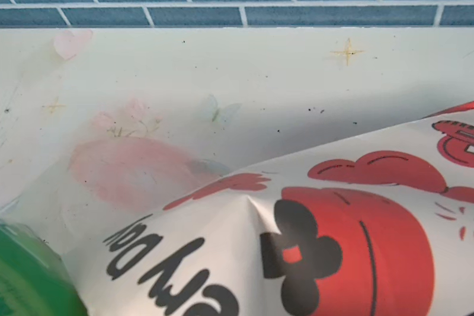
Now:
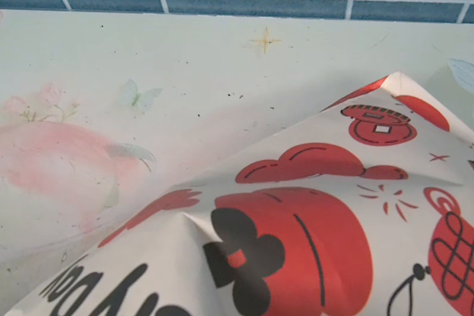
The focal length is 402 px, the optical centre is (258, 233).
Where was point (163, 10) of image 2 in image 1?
[242, 23]
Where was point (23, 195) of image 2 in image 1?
[109, 209]
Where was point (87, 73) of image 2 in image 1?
[169, 89]
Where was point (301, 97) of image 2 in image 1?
[387, 111]
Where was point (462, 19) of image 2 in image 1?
out of view
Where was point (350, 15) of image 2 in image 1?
[439, 21]
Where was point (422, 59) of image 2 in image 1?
out of view
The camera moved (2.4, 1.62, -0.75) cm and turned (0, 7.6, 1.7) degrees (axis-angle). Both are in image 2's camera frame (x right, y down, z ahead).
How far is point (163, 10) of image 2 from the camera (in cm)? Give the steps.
In image 1: (242, 23)
Lens distortion: small, but non-square pixels can throw off triangulation
Depth ≈ 48.0 cm
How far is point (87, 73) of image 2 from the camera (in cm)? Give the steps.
In image 1: (169, 89)
Lens distortion: small, but non-square pixels can throw off triangulation
Depth ≈ 42.4 cm
